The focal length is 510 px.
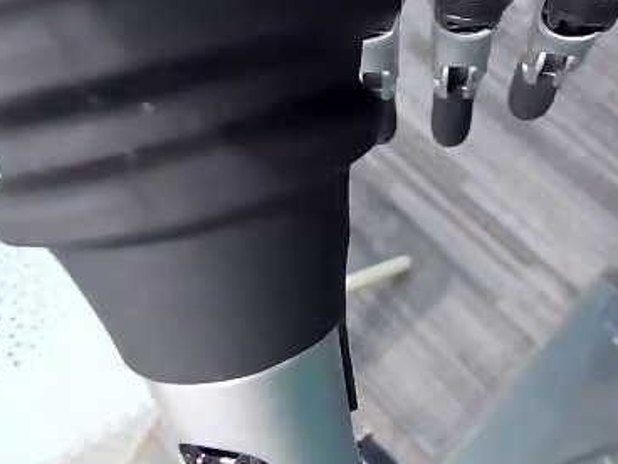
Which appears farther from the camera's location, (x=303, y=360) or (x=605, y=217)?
(x=605, y=217)

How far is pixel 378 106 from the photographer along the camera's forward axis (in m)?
0.068

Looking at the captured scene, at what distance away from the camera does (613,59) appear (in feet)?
1.927

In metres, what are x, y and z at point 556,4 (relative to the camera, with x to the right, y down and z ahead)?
(0.052, -0.048, 0.104)

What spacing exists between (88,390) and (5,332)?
0.084 metres

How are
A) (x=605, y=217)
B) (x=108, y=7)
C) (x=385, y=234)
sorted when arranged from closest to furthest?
(x=108, y=7) → (x=605, y=217) → (x=385, y=234)

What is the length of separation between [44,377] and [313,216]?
469 millimetres

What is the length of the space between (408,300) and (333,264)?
79.6 centimetres

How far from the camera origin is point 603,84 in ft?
1.974

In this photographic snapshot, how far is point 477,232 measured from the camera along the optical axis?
0.752 meters

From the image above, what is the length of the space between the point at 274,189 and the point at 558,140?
0.692 metres

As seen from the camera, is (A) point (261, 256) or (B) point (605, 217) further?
(B) point (605, 217)

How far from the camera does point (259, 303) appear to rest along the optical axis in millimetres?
68

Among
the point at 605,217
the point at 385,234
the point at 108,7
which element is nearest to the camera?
the point at 108,7

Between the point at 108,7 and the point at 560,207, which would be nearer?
the point at 108,7

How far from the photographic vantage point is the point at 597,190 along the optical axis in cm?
63.2

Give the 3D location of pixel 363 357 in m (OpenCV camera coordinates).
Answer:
(0.101, 0.232, 0.930)

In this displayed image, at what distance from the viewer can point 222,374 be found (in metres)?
0.066

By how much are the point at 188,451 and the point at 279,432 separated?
13mm

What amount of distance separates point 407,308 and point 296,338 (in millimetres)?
811

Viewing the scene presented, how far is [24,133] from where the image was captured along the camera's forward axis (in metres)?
0.059

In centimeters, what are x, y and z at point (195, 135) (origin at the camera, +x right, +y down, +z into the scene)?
(-1.2, -1.1, 5.9)

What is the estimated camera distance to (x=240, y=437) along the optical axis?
0.068 metres
